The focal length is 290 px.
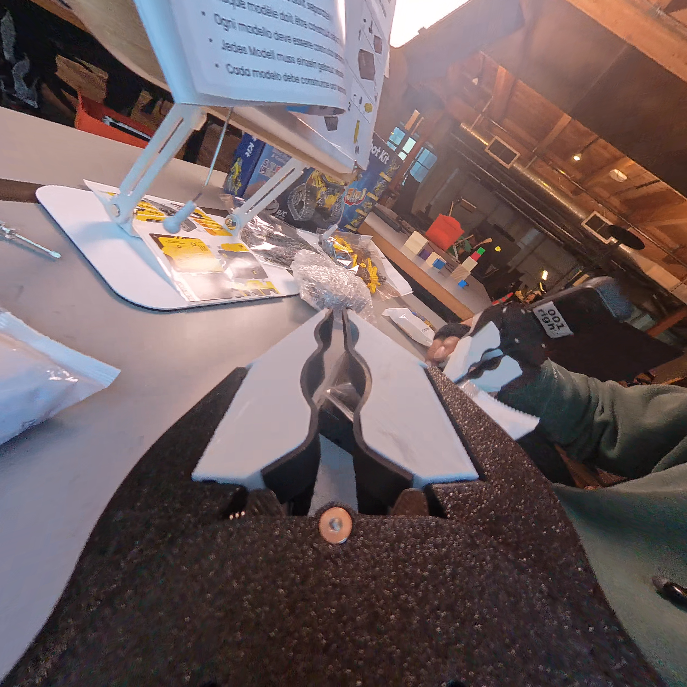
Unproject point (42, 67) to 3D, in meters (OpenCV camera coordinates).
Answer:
(-1.559, -1.433, 1.495)

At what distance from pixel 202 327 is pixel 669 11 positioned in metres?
4.707

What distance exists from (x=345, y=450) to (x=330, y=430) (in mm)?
23

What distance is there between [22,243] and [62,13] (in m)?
1.565

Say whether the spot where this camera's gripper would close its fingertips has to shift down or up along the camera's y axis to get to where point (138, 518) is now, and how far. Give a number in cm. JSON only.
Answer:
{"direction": "down", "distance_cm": 4.9}

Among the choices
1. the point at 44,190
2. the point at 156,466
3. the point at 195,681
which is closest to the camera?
the point at 195,681

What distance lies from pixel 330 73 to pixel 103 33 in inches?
4.16

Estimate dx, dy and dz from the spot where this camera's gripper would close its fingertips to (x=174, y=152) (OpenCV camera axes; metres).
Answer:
(-0.126, -0.128, 0.063)

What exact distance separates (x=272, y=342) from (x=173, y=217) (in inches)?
5.38

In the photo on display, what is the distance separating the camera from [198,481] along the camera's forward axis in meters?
0.063

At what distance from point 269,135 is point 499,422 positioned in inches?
10.57

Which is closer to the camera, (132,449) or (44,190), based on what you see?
(132,449)

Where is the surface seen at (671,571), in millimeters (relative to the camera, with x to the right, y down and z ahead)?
(250, 174, 220)

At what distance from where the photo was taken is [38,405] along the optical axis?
0.128 meters

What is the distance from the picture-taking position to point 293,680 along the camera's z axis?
3.7cm

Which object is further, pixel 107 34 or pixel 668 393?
pixel 668 393

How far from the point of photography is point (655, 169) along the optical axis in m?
2.850

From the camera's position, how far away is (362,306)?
1.380ft

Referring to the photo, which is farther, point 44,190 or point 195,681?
point 44,190

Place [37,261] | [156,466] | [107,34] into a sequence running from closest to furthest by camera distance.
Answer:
[156,466] < [107,34] < [37,261]

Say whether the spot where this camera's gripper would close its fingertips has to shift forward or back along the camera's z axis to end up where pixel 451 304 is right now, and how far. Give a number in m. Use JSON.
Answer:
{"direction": "forward", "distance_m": 0.591}

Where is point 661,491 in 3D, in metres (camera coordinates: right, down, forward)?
(0.290, 0.135, 0.262)

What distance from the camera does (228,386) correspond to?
88mm

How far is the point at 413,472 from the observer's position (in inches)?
2.57

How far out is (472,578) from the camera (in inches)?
1.80

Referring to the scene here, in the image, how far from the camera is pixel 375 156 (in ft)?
1.903

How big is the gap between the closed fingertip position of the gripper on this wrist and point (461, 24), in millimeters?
712
